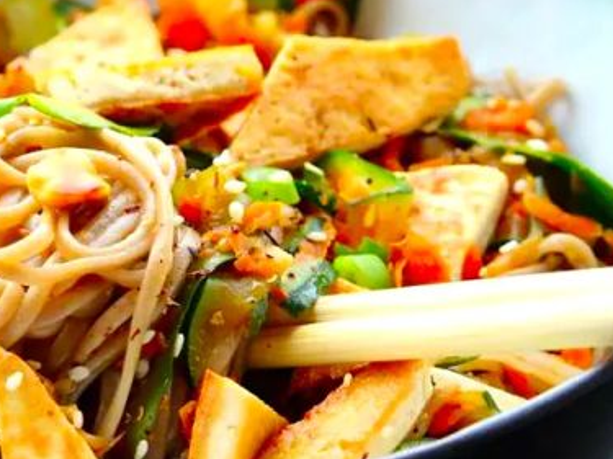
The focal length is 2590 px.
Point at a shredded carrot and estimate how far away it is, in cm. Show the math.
Pixel: (559, 218)
Edges: (522, 198), (599, 236)
Size in the image = sqrt((599 - 522)^2 + (236 - 198)^2) = 86 px
Actual size ≈ 1.4 cm
Distance from the camera = focal length * actual size / size in the image = 2590 * 1.4 / 86 = 42.2 cm
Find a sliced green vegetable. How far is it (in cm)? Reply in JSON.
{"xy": [54, 115], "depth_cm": 39.7}
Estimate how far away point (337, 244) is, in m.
0.409
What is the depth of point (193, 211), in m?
0.397
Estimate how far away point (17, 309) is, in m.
0.379
